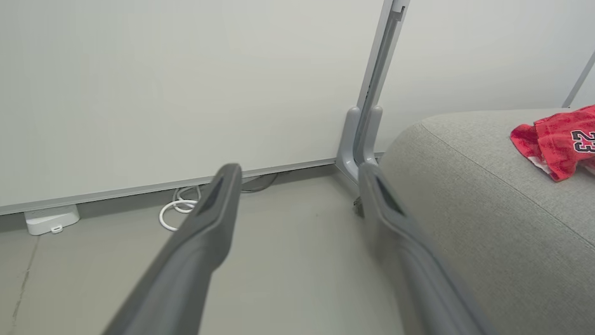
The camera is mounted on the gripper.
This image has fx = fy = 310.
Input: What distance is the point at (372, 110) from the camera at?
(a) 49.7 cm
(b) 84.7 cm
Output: (b)
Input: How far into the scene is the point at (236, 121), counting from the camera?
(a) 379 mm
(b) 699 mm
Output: (b)
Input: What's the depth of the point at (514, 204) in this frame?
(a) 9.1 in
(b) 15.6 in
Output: (b)
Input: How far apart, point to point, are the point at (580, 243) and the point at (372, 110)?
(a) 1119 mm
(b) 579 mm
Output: (b)
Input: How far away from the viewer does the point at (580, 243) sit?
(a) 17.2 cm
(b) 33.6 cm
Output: (b)
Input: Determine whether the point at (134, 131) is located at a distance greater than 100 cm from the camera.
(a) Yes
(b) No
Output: (b)
